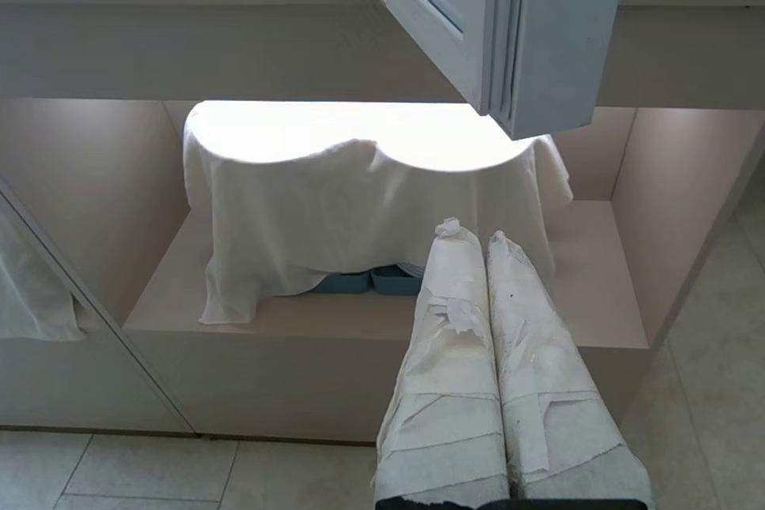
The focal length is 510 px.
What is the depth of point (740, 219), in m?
1.508
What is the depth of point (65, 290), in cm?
80.1
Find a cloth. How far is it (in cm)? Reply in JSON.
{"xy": [326, 180], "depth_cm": 69.0}
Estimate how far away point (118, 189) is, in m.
0.778
